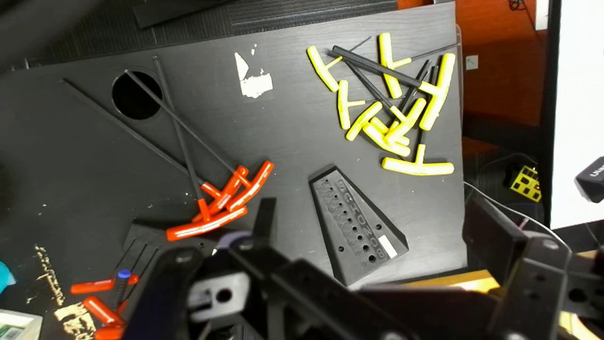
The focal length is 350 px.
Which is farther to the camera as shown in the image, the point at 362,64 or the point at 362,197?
the point at 362,197

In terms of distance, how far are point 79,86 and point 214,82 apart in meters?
0.20

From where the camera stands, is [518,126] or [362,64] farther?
[518,126]

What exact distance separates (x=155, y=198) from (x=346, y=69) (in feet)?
1.25

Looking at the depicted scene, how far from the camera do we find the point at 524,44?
1415 millimetres

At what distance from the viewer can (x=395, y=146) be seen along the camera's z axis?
592mm

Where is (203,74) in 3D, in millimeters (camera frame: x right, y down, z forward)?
(-158, -150, 542)

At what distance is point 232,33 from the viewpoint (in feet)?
4.14

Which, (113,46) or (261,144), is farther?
(113,46)

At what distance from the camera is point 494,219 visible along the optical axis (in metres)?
0.14

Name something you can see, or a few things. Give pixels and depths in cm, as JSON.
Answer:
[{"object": "black hex-key stand", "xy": [351, 222], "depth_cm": 60.7}]

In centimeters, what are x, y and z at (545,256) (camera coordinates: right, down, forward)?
(7.6, 2.7, 10.9)

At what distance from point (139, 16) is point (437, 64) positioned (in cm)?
99.2

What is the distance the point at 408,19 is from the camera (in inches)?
22.13

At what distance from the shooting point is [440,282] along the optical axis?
27.42 inches

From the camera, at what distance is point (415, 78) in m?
0.59

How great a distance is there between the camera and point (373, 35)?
0.56 m

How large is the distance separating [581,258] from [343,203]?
0.49 meters
